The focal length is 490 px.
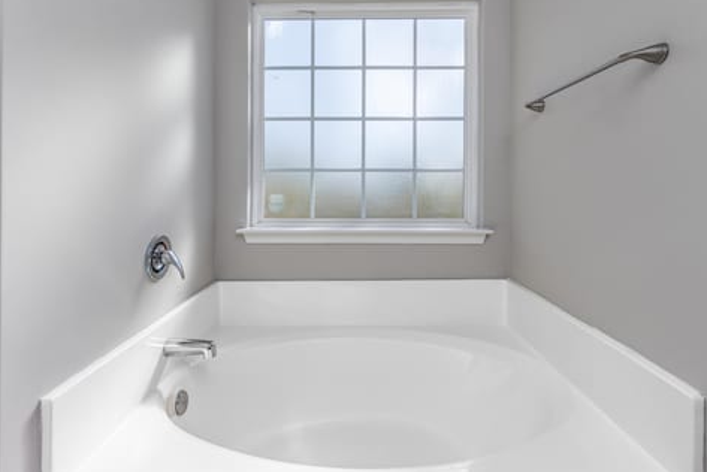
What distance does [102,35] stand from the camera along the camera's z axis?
1.07m

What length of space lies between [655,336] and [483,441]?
2.35ft

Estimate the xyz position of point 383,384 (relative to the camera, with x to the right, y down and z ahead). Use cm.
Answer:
(11, 54, 183)

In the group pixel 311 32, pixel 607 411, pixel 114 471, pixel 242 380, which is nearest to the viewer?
pixel 114 471

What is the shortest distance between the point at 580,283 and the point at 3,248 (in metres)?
1.34

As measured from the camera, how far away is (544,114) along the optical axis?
62.8 inches

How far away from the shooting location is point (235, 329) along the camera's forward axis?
1.96 meters

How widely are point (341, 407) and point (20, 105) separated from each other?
140 cm

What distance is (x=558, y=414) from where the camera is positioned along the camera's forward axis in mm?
1249

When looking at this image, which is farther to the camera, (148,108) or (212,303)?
(212,303)

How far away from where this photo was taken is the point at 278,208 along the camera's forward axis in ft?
6.89

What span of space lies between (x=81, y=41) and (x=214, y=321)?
1.21 meters

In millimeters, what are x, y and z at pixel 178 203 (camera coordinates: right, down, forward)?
(-565, -106, 1583)

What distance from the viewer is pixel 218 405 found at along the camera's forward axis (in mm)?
1616

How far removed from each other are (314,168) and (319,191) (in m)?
0.10

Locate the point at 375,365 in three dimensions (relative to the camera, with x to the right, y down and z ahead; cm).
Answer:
(8, 47, 183)

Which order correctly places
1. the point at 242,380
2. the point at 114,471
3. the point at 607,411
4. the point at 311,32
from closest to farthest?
the point at 114,471 → the point at 607,411 → the point at 242,380 → the point at 311,32

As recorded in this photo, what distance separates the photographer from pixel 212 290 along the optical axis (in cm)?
193

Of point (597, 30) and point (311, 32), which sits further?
point (311, 32)

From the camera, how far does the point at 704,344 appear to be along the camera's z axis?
2.91ft

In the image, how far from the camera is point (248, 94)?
1.98m

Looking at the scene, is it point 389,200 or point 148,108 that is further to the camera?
point 389,200

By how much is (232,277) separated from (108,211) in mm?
923
